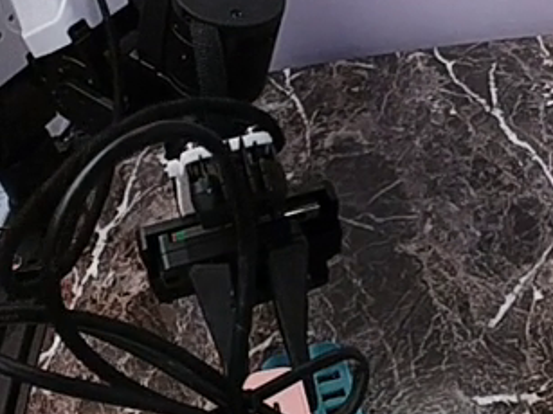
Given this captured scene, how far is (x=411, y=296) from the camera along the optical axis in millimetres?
402

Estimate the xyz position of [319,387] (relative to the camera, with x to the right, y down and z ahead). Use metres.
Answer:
(0.022, 0.098, 0.325)

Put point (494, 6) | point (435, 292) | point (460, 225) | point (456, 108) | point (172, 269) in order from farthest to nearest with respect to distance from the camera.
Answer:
1. point (494, 6)
2. point (456, 108)
3. point (460, 225)
4. point (435, 292)
5. point (172, 269)

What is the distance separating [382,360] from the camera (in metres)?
0.370

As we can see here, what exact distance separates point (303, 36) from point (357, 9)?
6.9 cm

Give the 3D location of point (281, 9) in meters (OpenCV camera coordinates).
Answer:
(0.001, -0.097, 0.294)

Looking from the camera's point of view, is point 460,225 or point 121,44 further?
point 460,225

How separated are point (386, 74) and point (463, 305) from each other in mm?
302

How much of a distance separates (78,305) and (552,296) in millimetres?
346

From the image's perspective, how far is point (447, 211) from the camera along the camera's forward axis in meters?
0.452

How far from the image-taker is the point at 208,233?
0.288 metres

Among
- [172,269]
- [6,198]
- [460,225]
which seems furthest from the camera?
[6,198]

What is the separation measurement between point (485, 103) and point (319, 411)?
352 millimetres

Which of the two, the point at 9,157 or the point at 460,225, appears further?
the point at 9,157

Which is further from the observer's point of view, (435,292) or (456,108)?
(456,108)

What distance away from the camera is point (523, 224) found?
1.396 ft

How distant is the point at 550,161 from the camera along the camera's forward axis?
470 mm

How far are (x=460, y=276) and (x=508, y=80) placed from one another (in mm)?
259

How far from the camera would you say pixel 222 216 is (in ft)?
0.840

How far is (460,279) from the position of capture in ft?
1.321

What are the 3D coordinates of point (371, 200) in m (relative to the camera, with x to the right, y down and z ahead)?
(0.075, -0.005, 0.479)

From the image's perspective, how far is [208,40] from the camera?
0.286 meters

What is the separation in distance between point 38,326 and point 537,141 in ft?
1.426
